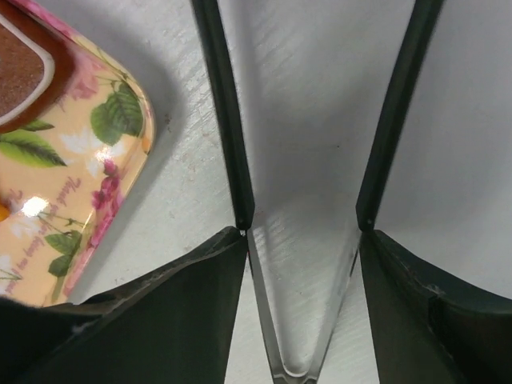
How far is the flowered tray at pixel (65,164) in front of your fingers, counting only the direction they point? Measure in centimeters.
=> 1.8 centimeters
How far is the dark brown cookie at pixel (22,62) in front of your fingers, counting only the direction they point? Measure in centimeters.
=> 2.8 centimeters
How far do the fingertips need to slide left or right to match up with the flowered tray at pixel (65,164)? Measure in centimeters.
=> left 9.7 centimeters
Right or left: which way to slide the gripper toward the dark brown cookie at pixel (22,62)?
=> left
